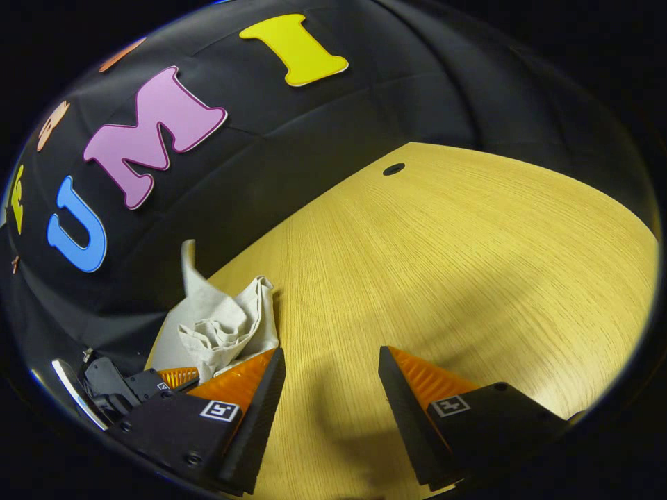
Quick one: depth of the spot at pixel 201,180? 44.4 cm
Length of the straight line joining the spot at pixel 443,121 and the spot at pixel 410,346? 66.8 cm
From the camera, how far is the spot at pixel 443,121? 49.6 cm
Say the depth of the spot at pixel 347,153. 52.3 cm
